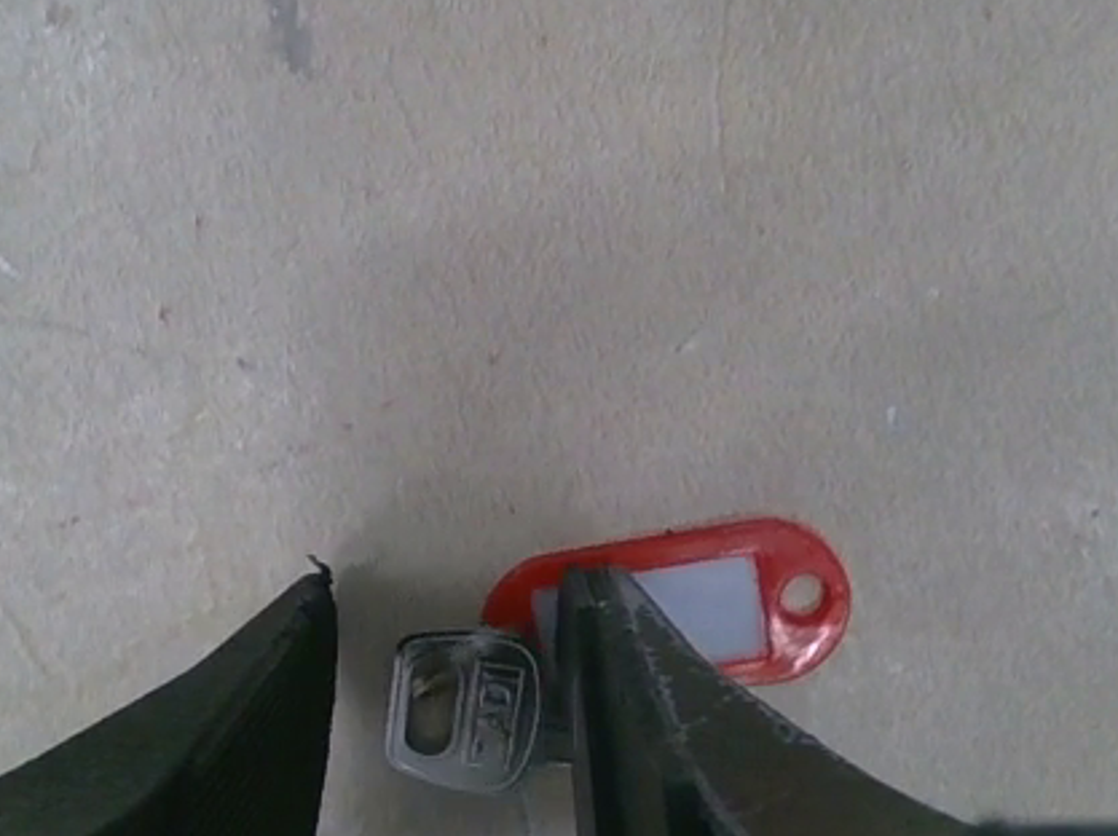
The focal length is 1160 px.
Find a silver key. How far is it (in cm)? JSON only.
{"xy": [465, 673], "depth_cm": 15.2}
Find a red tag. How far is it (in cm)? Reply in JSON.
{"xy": [741, 574], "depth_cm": 15.2}
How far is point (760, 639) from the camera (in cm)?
15.3
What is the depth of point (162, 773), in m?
0.09
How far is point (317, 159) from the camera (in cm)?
14.6
